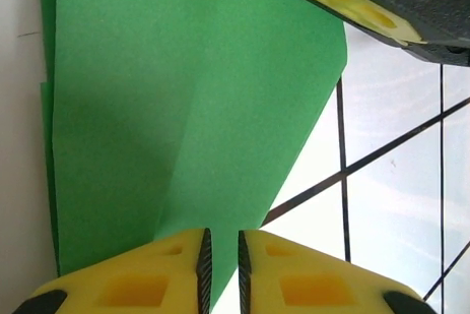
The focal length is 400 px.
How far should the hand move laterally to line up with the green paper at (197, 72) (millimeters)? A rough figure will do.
left by 7

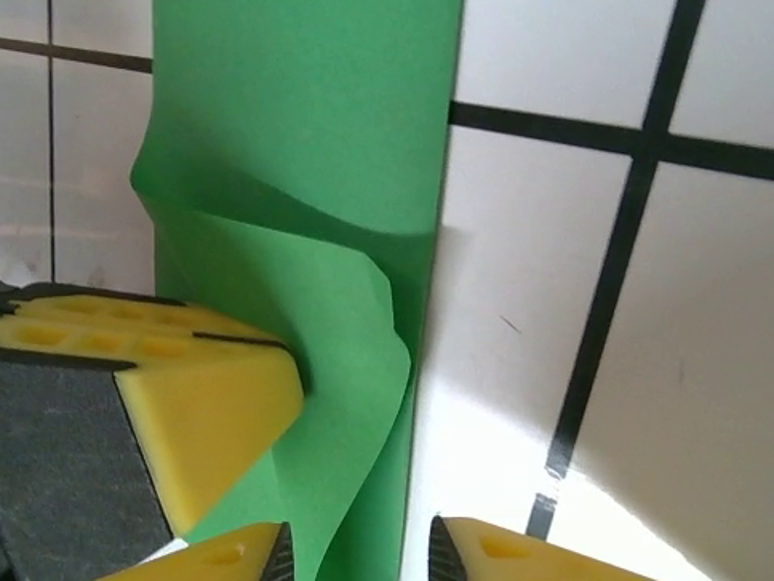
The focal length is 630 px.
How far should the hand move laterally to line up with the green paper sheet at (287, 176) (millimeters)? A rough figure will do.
left by 16

